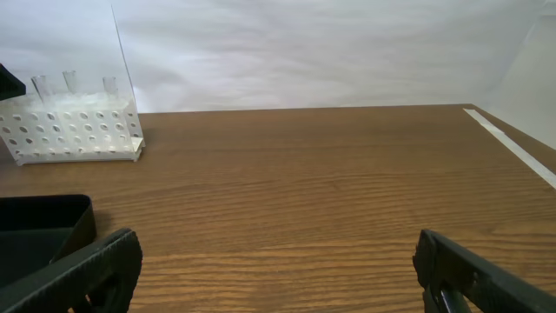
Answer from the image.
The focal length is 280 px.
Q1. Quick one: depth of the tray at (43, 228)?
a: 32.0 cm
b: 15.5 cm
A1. a: 32.0 cm

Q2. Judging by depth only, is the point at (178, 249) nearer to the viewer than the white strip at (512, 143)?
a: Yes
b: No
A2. a: Yes

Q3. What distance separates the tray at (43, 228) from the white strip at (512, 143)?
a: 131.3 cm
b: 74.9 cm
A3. b: 74.9 cm

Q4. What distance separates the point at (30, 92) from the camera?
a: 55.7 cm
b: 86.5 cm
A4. a: 55.7 cm

